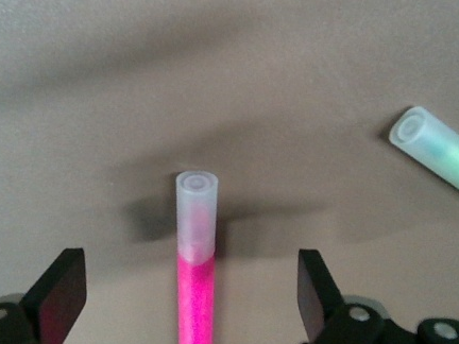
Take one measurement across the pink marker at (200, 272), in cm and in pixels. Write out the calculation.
Real size ~ 1.6 cm
Edge pixels: (177, 272), (215, 272)
Size in pixels = 215 - 177 = 38 px
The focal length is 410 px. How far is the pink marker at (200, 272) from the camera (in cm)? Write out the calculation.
Depth = focal length * real size / size in pixels = 410 * 1.6 / 38 = 17.3 cm
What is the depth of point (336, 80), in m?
0.140
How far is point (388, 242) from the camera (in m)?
0.172
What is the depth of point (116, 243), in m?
0.178
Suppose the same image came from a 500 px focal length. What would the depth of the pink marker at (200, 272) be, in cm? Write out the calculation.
Depth = focal length * real size / size in pixels = 500 * 1.6 / 38 = 21.1 cm
